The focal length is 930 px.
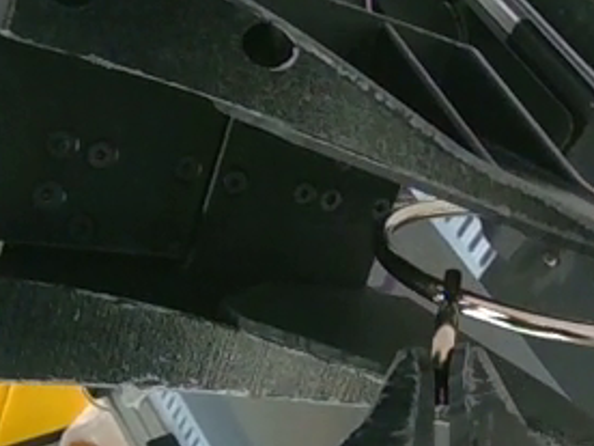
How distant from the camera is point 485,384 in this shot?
117mm

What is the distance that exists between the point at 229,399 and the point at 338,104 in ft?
1.967

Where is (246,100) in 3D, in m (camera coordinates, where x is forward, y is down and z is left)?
(0.167, -0.021, 0.008)

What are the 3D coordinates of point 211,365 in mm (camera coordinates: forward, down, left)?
(181, 27, 15)

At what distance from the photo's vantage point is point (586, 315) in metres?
0.453

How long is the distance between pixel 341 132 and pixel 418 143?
0.014 m

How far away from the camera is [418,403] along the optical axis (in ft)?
0.363

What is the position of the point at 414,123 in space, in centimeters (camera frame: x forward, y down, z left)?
(16.2, -1.7, -2.1)

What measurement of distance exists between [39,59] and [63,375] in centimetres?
5.8

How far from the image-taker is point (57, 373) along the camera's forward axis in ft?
0.598

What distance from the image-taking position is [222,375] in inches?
7.16

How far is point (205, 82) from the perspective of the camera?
0.545ft

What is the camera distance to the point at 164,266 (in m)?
0.196

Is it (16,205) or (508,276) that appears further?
(508,276)

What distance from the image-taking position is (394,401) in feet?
0.369

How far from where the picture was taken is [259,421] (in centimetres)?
71.2

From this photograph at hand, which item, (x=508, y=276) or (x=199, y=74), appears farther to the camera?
(x=508, y=276)

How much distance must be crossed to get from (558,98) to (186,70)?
32.4 cm

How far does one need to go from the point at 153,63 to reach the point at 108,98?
0.021 m

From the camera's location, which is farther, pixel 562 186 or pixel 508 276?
pixel 508 276
